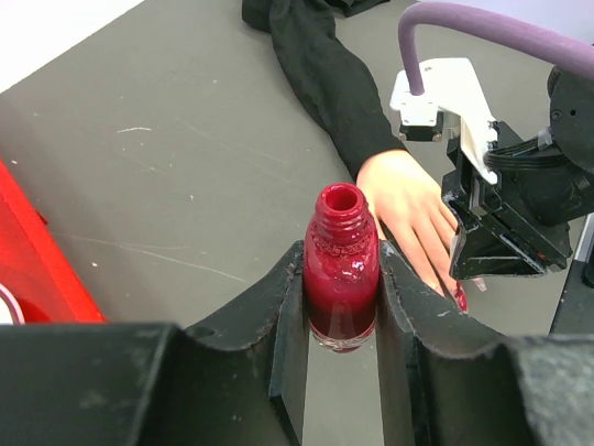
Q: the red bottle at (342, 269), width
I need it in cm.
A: Roughly 1.9 cm.
